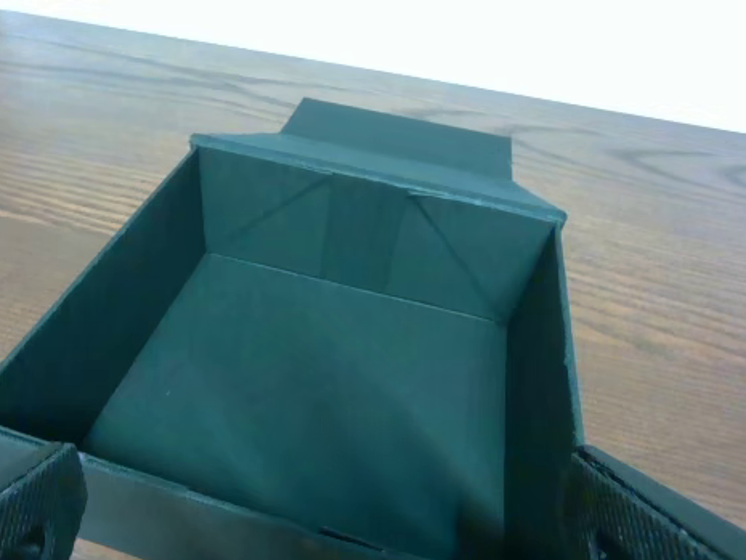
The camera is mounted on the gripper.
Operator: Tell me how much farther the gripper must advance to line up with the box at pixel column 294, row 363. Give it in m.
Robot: 0.164
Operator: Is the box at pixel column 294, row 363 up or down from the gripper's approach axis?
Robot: down
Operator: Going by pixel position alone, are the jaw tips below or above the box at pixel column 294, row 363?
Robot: below
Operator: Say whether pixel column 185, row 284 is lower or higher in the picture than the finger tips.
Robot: higher
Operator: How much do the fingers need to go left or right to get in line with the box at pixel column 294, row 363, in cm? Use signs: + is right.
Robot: -1.3
